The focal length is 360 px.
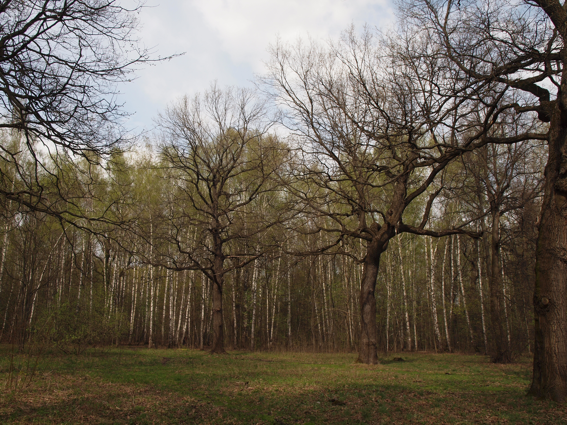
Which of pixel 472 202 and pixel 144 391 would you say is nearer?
pixel 144 391

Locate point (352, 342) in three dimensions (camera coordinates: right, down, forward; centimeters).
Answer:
(366, 684, 1897)

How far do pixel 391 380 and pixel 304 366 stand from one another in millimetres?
3200

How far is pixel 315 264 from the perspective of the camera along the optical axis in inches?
831

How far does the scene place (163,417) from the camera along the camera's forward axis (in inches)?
188

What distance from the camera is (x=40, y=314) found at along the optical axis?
12008 millimetres

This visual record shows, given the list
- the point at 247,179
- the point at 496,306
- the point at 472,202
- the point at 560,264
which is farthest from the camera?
the point at 247,179

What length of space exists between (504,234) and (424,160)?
7301 mm

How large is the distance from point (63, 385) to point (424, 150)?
9505mm

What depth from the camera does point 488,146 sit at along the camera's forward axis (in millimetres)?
14211

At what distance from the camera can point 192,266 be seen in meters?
14.5

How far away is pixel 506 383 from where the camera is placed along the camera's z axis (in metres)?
7.79

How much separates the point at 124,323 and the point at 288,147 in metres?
9.11

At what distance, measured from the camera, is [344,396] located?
20.4ft

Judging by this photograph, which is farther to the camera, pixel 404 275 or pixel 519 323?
pixel 404 275

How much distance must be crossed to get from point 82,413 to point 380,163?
34.0 feet

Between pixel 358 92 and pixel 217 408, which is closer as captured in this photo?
pixel 217 408

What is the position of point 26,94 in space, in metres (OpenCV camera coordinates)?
(-3.45, -1.58, 4.83)

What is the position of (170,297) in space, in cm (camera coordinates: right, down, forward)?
(-643, 487, 2052)

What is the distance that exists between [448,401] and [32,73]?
26.6 ft

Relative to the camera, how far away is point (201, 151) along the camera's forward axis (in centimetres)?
1819

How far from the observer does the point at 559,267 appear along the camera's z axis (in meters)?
5.89

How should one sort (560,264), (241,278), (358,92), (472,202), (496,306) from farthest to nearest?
(241,278) > (472,202) > (496,306) > (358,92) > (560,264)
